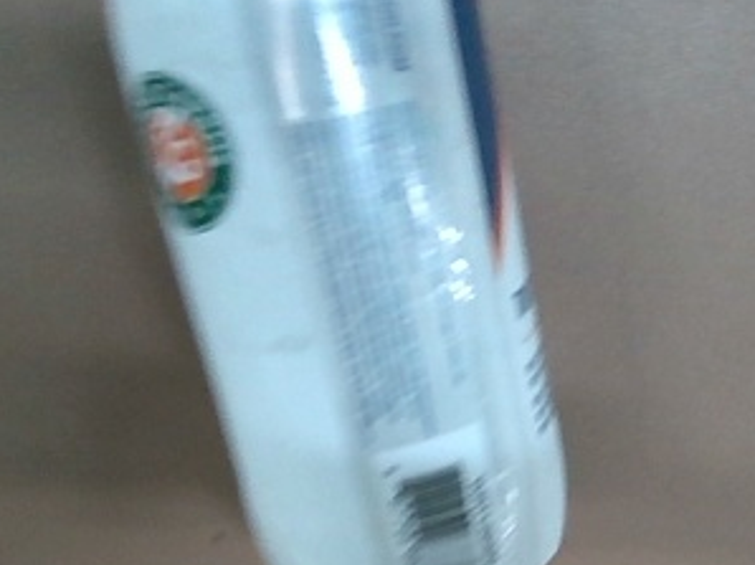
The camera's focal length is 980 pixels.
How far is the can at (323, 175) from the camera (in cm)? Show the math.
True size ≈ 6.5 cm
Endpoints: (158, 212), (497, 137)
Apparent size = √((497 - 158)² + (212 - 137)²) = 347 px
Depth = focal length · true size / apparent size = 980 · 6.5 / 347 = 18.4 cm
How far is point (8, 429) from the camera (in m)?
0.261
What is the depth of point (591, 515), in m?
0.280
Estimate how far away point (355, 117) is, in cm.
16.7
